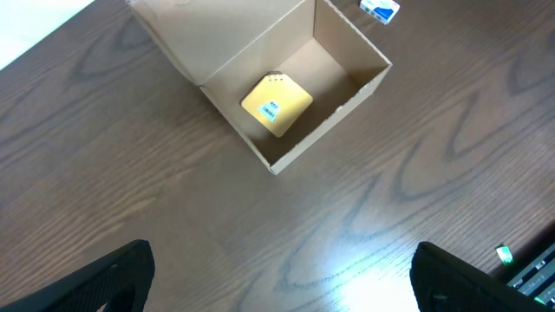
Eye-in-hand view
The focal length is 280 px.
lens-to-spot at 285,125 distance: 41.5 centimetres
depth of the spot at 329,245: 40.1 centimetres
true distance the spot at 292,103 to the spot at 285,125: 3.4 centimetres
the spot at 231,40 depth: 35.0 centimetres
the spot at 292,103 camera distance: 41.8 centimetres
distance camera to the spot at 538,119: 40.5 centimetres
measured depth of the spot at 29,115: 46.4 centimetres
